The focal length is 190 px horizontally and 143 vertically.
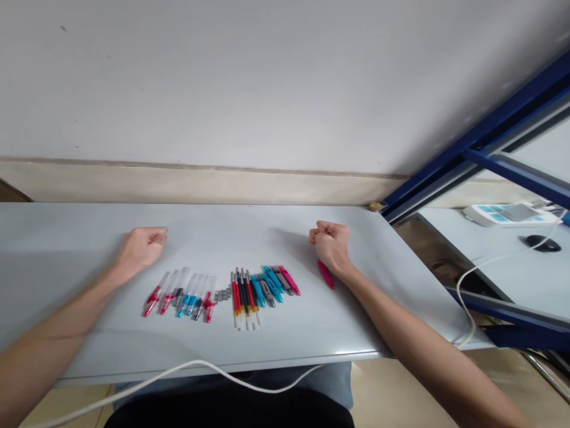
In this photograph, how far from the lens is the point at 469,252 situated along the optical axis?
539mm

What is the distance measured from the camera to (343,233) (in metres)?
0.358

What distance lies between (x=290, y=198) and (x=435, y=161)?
31.1cm

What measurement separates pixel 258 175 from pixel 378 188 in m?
0.313

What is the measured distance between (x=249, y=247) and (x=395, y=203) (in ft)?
1.383

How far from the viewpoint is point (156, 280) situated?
292 mm

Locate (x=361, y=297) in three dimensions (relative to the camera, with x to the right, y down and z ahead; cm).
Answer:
(11.9, 17.8, 33.4)

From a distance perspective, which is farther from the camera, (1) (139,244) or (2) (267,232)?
(2) (267,232)

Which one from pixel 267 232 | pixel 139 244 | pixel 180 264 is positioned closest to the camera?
pixel 139 244

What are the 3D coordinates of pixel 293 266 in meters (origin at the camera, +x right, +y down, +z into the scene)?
(0.015, 0.136, 0.381)

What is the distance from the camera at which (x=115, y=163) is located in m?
0.334

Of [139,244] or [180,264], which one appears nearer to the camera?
[139,244]

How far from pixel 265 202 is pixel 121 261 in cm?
35.1

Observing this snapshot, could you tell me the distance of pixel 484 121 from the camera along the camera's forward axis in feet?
1.293

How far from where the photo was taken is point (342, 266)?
1.129 ft

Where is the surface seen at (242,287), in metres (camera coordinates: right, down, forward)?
(-0.074, 0.169, 0.319)

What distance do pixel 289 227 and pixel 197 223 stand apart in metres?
0.219

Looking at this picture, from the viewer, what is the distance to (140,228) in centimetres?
27.4

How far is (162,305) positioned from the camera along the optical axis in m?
0.264

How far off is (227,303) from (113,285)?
0.590 ft

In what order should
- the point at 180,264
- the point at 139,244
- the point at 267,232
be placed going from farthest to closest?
the point at 267,232
the point at 180,264
the point at 139,244

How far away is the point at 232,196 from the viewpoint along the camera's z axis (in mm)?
458
